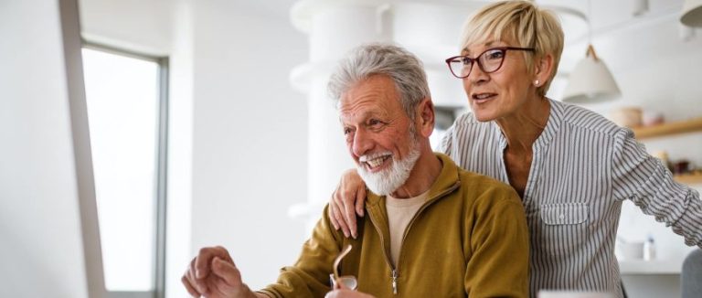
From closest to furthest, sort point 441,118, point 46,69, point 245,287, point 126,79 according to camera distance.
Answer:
point 46,69, point 245,287, point 126,79, point 441,118

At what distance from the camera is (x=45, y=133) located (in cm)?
107

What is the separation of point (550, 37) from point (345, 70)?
0.51 m

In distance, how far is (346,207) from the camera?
1752mm

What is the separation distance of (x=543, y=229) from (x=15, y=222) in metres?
1.17

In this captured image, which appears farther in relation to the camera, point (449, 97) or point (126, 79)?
point (449, 97)

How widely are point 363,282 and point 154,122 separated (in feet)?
13.9

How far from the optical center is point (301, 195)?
6133 mm

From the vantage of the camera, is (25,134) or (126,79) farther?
(126,79)

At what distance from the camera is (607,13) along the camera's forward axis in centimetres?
545

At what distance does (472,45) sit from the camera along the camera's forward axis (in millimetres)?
1759

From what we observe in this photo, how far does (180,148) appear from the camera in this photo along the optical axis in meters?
5.46

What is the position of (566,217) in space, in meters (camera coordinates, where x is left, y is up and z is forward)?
(-0.51, -0.16, 1.72)

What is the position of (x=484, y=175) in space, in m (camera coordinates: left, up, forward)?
(-0.35, -0.07, 1.90)

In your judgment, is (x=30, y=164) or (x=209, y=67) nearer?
(x=30, y=164)

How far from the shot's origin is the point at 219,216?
5508 mm

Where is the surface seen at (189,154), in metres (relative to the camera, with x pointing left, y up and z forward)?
(1.19, -0.04, 5.36)

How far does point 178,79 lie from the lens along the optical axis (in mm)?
5484

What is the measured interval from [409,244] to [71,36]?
2.97 ft

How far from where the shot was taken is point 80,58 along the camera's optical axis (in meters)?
1.05

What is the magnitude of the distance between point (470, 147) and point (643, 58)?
190 inches

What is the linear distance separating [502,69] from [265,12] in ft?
14.2

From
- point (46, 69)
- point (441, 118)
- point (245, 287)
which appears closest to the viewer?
point (46, 69)
